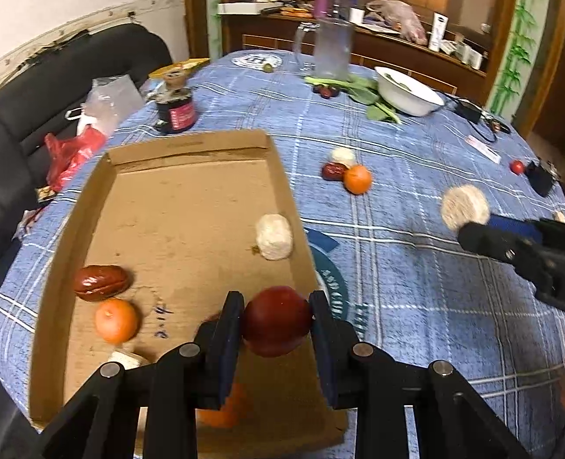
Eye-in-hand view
Which is farther out, the dark red round fruit located at [276, 321] or the cardboard tray located at [184, 188]?
Options: the dark red round fruit | the cardboard tray

the cardboard tray

please estimate depth for the red date located at [101, 283]
Options: 17.0 cm | 37.2 cm | 7.7 cm

17.0 cm

From this vantage point, how far off is the spot at pixel [424, 219]?
Options: 10.5 cm | 17.1 cm | 45.1 cm | 27.7 cm

27.7 cm

Which one is more distant from the lens: the spot at pixel [474, 71] or the spot at pixel [338, 116]?
Options: the spot at pixel [338, 116] | the spot at pixel [474, 71]

the spot at pixel [474, 71]

